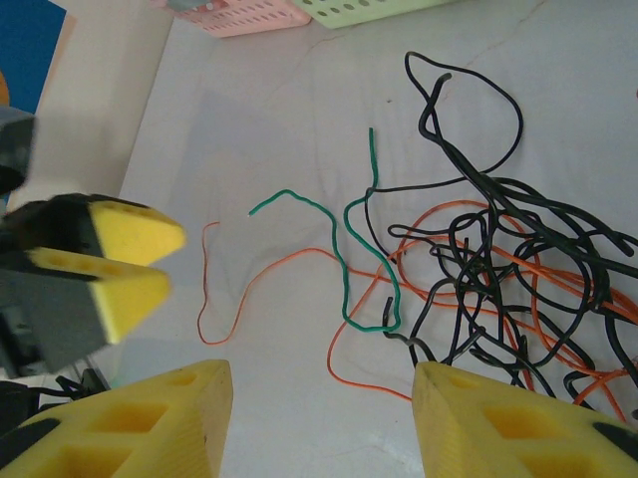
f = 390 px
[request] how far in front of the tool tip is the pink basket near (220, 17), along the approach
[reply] 382 millimeters.
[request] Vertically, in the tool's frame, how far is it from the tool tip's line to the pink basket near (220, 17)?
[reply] 96 millimeters up.
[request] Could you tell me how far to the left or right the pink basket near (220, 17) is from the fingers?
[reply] 102 millimeters left.
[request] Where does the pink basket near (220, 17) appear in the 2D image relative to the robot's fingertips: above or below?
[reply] Above.
